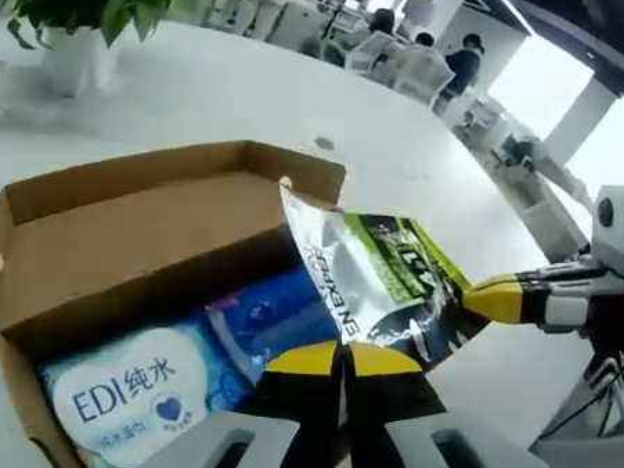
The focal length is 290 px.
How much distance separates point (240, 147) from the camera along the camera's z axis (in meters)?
0.339

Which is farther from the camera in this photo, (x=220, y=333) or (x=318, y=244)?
(x=220, y=333)

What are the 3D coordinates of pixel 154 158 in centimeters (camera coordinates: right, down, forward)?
(-16.6, -7.5, 26.7)

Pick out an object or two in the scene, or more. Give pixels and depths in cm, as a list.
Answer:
- open shoe box [115, 243]: 18.0 cm

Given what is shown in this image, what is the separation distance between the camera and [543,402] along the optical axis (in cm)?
31.1

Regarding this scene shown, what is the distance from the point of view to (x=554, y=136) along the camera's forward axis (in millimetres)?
3433

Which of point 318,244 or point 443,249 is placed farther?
point 443,249

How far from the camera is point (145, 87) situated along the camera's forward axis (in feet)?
1.357

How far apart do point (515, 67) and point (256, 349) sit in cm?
621.0

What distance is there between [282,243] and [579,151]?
5269 millimetres

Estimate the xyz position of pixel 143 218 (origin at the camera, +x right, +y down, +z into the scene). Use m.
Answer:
(-0.144, -0.011, 0.220)

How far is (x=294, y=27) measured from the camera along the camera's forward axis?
8.131 ft

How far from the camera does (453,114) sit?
12.495ft

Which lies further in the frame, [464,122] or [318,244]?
[464,122]

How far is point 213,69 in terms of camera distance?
551 mm

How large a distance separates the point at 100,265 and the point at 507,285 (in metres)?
0.275

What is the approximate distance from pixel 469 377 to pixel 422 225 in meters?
0.269

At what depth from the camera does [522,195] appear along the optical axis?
3.665 meters
